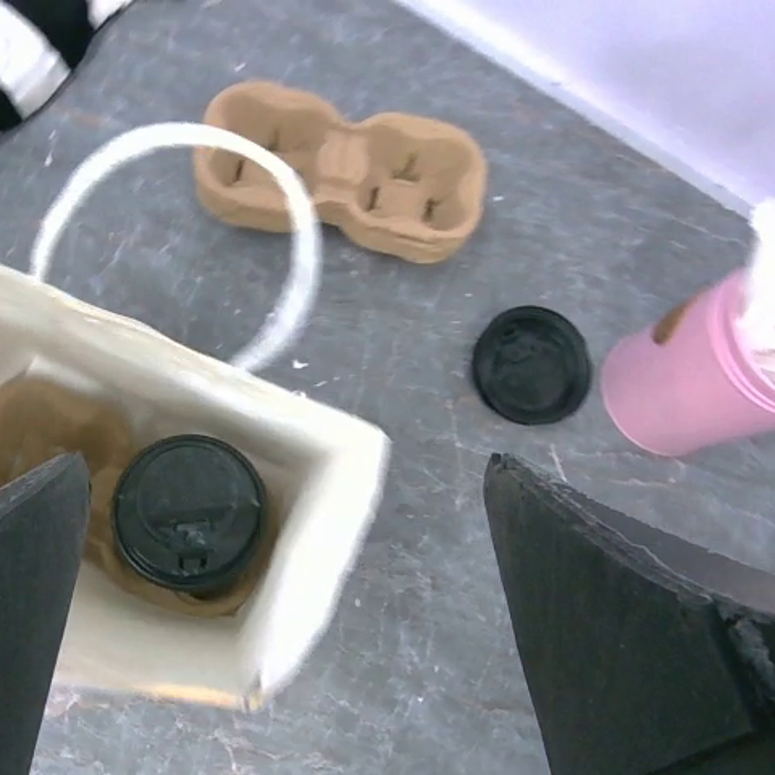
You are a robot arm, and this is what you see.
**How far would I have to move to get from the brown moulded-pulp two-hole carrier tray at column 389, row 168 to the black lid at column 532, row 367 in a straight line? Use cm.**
Around 19.3 centimeters.

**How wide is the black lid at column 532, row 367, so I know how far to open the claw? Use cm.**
9.1 centimeters wide.

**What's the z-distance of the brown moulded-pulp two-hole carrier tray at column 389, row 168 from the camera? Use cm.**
About 55.3 centimeters.

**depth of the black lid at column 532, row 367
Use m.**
0.547 meters, roughly.

